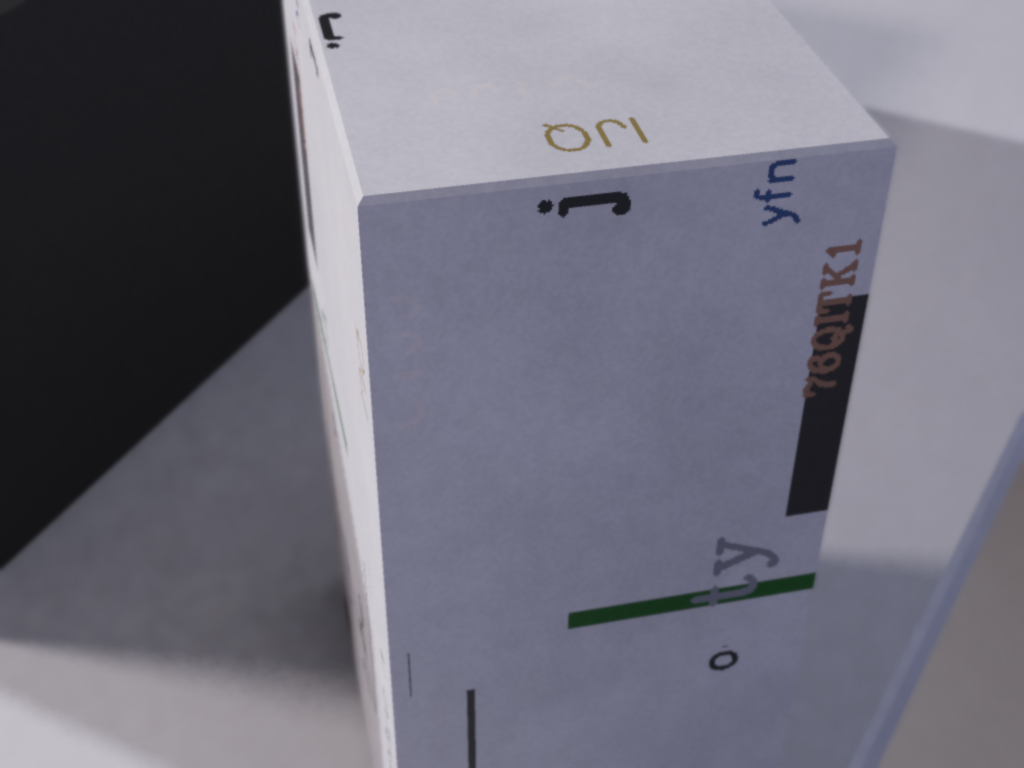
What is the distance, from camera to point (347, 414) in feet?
0.74

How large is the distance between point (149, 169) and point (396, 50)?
0.17 meters

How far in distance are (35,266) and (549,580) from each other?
163 mm

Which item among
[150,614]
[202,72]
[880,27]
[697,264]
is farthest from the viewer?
[880,27]

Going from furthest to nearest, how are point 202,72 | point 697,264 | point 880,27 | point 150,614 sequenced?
1. point 880,27
2. point 202,72
3. point 150,614
4. point 697,264

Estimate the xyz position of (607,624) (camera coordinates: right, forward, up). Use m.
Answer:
(0.014, 0.212, -0.035)

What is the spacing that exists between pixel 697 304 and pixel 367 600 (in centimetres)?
8.8

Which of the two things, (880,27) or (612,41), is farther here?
(880,27)

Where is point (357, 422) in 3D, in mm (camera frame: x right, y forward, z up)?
(-22, 205, -5)

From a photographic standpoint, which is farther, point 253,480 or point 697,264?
point 253,480

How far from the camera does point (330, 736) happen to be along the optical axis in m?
0.30

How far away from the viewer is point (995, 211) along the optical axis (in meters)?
0.46

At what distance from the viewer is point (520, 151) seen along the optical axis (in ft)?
0.55

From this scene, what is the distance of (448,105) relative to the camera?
0.18 metres

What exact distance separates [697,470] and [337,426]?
82 millimetres

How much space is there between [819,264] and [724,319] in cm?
1.3

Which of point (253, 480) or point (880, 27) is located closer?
point (253, 480)

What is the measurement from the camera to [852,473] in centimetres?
36.2

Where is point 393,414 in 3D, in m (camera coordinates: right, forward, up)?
(-0.014, 0.179, -0.004)

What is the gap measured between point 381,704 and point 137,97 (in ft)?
0.53

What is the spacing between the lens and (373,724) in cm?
27.2

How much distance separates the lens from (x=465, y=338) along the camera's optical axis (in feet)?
0.57

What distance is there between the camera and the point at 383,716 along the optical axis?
237 millimetres
